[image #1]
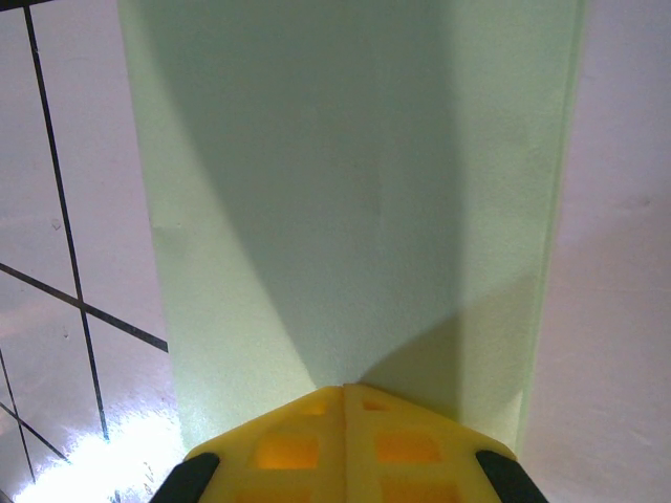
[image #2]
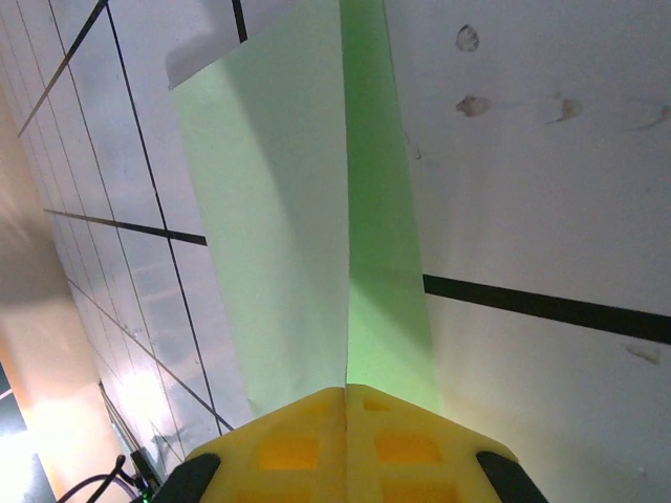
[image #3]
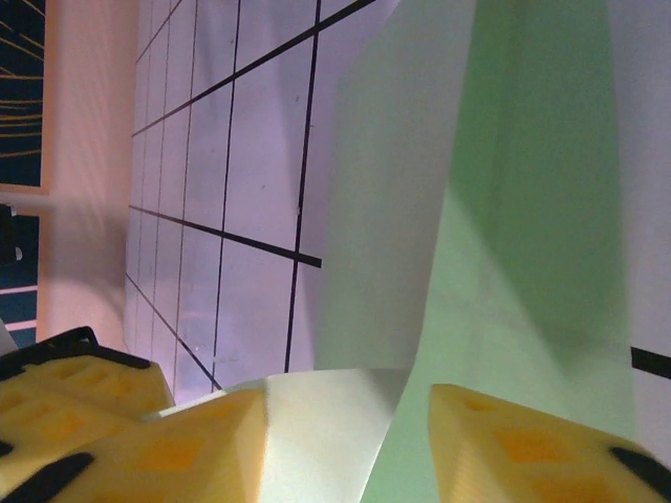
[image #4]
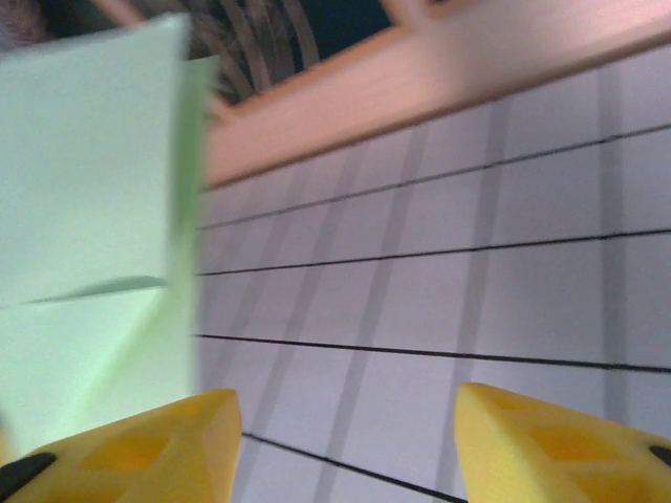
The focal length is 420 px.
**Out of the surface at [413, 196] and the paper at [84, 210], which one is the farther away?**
The surface at [413, 196]

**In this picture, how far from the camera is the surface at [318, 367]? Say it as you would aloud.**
Sixteen inches

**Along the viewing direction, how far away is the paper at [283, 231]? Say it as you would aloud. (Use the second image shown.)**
Five inches

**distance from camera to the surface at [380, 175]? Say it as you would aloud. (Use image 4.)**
Twenty inches

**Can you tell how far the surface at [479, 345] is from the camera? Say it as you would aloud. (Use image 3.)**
Four inches

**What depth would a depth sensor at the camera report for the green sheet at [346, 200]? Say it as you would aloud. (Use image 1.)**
Three inches

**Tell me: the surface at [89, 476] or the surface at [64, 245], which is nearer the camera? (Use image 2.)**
The surface at [64, 245]

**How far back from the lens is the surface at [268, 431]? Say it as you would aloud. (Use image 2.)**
Three inches

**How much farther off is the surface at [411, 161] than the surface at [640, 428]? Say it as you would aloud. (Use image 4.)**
Ten inches

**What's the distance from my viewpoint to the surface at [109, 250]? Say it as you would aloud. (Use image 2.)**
Twelve inches

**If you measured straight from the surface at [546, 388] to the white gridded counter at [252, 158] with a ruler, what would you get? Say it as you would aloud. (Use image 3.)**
Seven inches

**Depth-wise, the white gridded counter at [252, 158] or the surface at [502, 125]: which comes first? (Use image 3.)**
The surface at [502, 125]

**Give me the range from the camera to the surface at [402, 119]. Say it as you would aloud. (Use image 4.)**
Twenty-two inches

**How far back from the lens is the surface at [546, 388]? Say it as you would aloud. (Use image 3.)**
Four inches

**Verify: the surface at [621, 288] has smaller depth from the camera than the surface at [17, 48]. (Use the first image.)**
Yes

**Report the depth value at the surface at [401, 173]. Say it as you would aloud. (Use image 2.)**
Three inches

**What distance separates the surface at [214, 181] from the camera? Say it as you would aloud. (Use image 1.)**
Four inches

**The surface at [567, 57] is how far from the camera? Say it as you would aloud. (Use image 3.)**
Four inches

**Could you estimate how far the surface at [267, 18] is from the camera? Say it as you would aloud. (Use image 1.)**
Three inches

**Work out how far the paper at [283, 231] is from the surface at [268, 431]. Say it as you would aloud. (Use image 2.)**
Two inches

